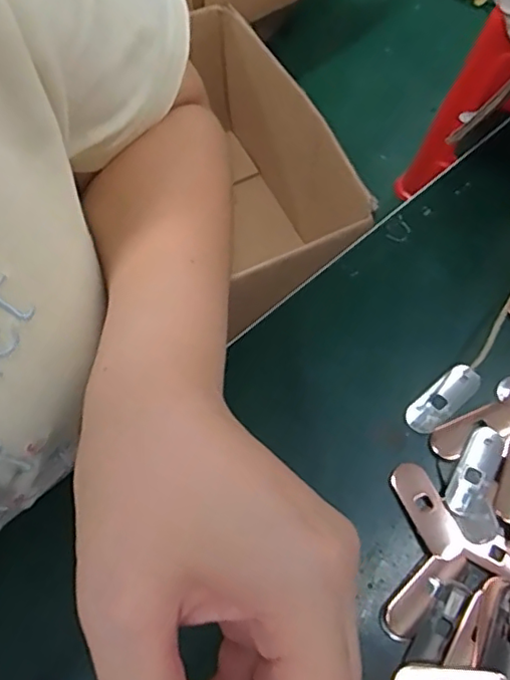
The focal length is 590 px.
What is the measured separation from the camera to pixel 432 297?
1.192ft

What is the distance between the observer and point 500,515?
303 mm

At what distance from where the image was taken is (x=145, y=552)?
0.14 m

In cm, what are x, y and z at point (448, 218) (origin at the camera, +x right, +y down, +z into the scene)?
(12.7, -8.0, 38.7)

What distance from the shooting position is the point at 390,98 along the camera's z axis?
4.314 ft

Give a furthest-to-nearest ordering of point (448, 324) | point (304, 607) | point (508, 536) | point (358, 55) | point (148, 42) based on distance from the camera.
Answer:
point (358, 55) → point (448, 324) → point (508, 536) → point (148, 42) → point (304, 607)

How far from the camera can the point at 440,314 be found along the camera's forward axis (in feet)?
1.17

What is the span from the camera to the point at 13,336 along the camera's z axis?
0.668ft

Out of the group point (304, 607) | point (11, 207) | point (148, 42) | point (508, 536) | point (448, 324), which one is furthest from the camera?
point (448, 324)

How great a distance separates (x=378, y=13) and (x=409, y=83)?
0.27 metres

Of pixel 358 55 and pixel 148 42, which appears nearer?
pixel 148 42

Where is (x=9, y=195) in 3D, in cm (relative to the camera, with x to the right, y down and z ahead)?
(-8.1, -4.8, 19.4)

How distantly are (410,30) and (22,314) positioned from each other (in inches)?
56.96

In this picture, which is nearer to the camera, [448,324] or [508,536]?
[508,536]

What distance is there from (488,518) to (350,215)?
639mm

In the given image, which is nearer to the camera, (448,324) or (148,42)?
(148,42)

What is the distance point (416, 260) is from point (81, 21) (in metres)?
0.24

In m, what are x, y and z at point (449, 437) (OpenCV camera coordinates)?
(0.106, 0.053, 0.326)

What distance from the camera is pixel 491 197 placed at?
0.39 metres

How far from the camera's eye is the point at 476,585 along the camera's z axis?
292 millimetres

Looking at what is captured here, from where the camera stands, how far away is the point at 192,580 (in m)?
0.14

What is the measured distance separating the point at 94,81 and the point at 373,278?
8.01 inches

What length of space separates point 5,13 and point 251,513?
0.535 feet
